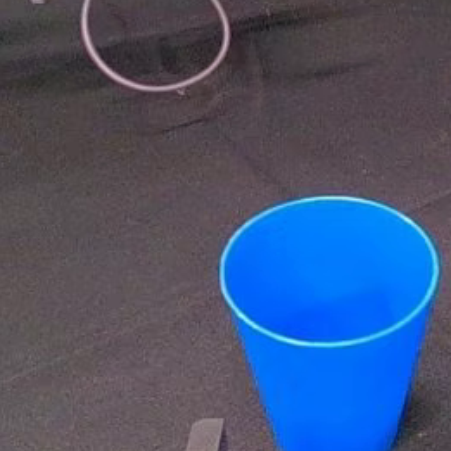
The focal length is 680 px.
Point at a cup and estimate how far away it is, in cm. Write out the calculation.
Pixel: (327, 279)
Endpoints: (303, 198), (392, 446)
Size in the image = sqrt((392 - 303)**2 + (446 - 198)**2) = 263 px
Actual size ~ 8.8 cm
Depth = focal length * actual size / size in the image = 680 * 8.8 / 263 = 22.8 cm
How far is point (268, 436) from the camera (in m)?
0.249
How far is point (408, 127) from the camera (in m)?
0.414
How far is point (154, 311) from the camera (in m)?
0.300
